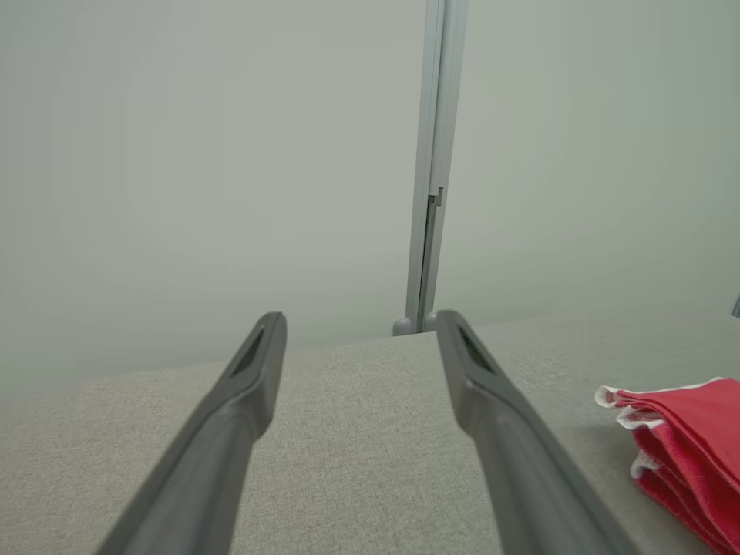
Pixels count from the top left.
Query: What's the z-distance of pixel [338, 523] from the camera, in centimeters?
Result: approximately 23.1 cm
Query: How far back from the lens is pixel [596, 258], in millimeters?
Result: approximately 867 mm
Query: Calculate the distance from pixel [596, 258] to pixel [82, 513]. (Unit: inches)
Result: approximately 38.4 in
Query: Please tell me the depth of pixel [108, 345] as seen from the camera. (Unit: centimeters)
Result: approximately 63.2 cm
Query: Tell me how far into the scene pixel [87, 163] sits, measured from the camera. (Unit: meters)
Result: approximately 0.536 m
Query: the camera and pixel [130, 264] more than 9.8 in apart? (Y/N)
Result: Y
